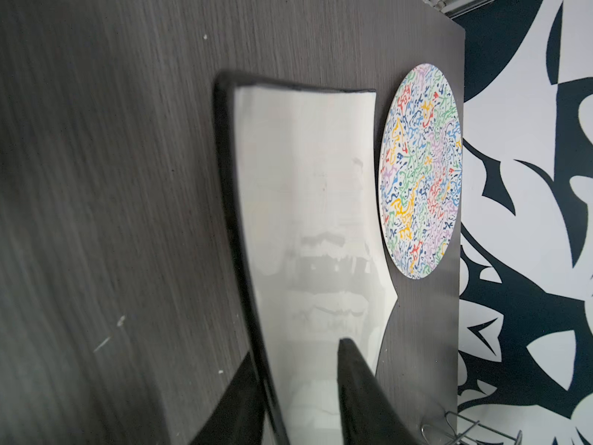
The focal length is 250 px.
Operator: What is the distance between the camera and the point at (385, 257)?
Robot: 28.4 cm
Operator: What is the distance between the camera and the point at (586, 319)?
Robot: 41.6 cm
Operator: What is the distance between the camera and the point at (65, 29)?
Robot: 9.8 cm
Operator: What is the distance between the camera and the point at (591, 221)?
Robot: 38.1 cm
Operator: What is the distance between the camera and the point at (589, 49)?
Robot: 33.5 cm
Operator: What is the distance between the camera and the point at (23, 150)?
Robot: 9.5 cm
